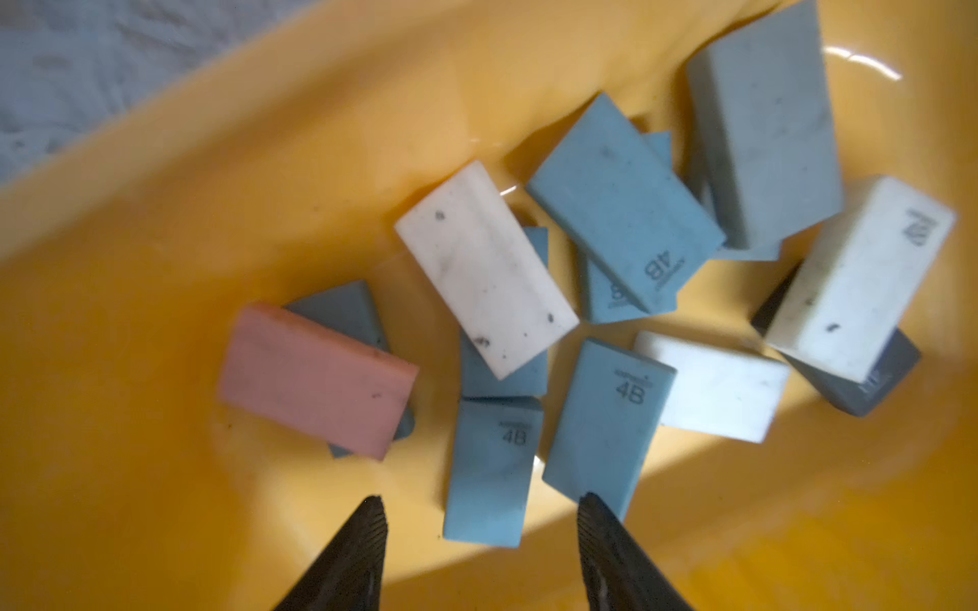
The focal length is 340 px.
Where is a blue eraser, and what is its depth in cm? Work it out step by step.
Location: (500, 425)
Opposite edges: (482, 543), (503, 399)
Size in the image = √((503 - 482)² + (543 - 399)²) = 146 px
True size ≈ 4.5 cm
Depth = focal length · true size / size in the image = 340 · 4.5 / 146 = 10.5 cm
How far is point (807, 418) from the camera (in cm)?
11.4
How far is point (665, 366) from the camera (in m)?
0.091
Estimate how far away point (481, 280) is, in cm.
8.1
